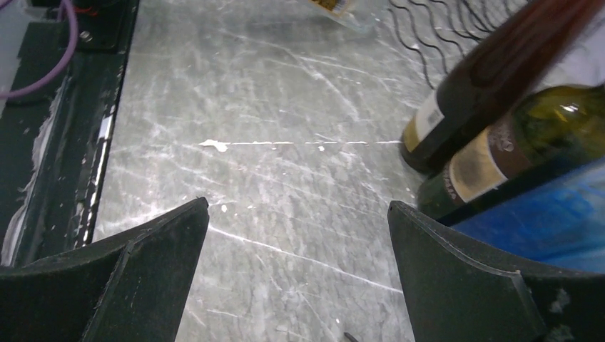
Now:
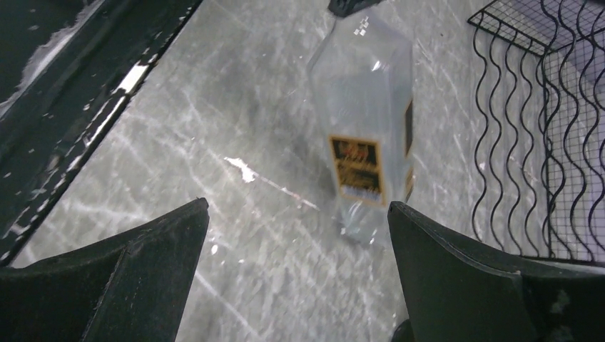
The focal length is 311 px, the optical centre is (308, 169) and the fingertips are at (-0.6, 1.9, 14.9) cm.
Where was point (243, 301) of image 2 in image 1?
[268, 234]
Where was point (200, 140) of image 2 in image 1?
[173, 141]
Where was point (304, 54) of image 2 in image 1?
[219, 50]
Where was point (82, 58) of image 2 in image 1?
[66, 134]
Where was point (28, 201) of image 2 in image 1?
[75, 237]
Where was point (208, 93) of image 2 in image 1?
[163, 110]
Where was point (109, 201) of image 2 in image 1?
[129, 212]
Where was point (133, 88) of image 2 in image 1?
[109, 134]
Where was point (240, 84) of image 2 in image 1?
[182, 92]
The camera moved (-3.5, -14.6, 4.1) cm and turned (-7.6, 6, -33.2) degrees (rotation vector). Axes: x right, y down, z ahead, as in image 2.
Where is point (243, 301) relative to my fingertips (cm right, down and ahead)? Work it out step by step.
Match in image 1: (268, 234)
Lens distortion: small
Without the rotation = (268, 234) rotated by (7.6, -6, 33.2) degrees = (219, 153)
Parallax in y = 153 - 301 = -148 px
Pixels from centre = 153 - 169 = -16 px
Depth = (focal length * move down - pixels from centre * move ahead) / parallax = (311 * (-14.6) - (-16) * 4.1) / (-148) = (-4540.6 - (-65.6)) / (-148) = -4475 / (-148) = 30.2 cm
Right of the camera = (x - centre x) * depth / focal length = (243 - 308) * 30.2 / 311 = -6.3 cm
Down from the camera = (y - centre y) * depth / focal length = (301 - 169) * 30.2 / 311 = 12.8 cm
Offset = (right, down, depth) - fingertips = (-6.3, 12.8, 30.2) - (-0.6, 1.9, 14.9) = (-5.7, 10.9, 15.3) cm
Is that point where the fingertips would close? no
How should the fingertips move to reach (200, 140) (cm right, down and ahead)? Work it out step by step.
Match in image 1: (173, 141)
Lens distortion: small
Without the rotation = (173, 141) rotated by (7.6, -6, 33.2) degrees = (182, 12)
Parallax in y = 12 - 140 = -128 px
Pixels from centre = 12 - 169 = -157 px
Depth = (focal length * move down - pixels from centre * move ahead) / parallax = (311 * (-14.6) - (-157) * 4.1) / (-128) = (-4540.6 - (-643.7)) / (-128) = -3896.9 / (-128) = 30.4 cm
Right of the camera = (x - centre x) * depth / focal length = (200 - 308) * 30.4 / 311 = -10.6 cm
Down from the camera = (y - centre y) * depth / focal length = (140 - 169) * 30.4 / 311 = -2.8 cm
Offset = (right, down, depth) - fingertips = (-10.6, -2.8, 30.4) - (-0.6, 1.9, 14.9) = (-10.0, -4.7, 15.5) cm
Is that point where the fingertips would close? no
